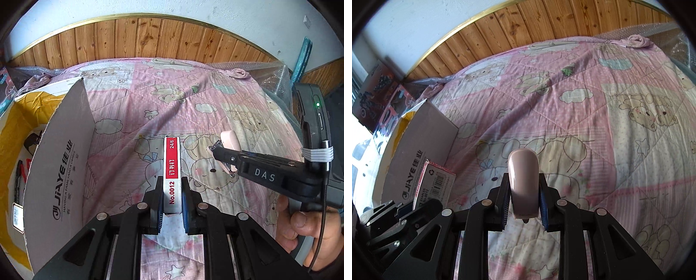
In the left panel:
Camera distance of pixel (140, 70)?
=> 431 mm, roughly.
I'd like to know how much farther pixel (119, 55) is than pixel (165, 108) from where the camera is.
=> My estimate is 130 mm.
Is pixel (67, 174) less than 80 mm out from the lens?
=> no
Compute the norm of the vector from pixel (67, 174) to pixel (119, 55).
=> I'd say 538 mm.
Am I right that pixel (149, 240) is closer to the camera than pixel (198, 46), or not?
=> yes
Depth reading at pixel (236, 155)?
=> It's roughly 144 mm from the lens.
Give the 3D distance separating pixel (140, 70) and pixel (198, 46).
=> Roughly 296 mm.
